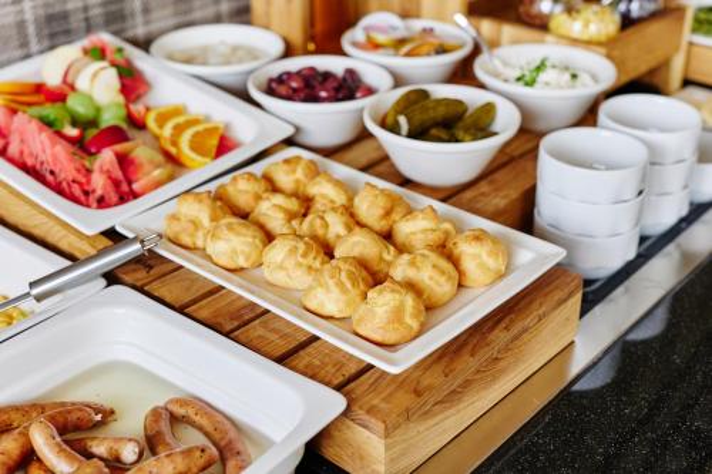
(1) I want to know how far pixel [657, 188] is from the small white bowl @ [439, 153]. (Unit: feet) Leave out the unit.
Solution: 0.8
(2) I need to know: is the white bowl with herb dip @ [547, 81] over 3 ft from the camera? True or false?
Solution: true
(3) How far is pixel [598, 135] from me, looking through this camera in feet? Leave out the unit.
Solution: 4.9
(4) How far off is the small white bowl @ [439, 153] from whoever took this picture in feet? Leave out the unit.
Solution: 4.8
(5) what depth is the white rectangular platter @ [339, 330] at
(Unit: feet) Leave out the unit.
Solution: 4.1
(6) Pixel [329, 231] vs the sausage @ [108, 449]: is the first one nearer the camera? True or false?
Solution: false
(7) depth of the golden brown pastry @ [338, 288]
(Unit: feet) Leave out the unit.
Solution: 4.1
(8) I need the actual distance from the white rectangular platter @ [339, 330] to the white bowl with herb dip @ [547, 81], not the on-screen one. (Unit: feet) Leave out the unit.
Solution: 1.6
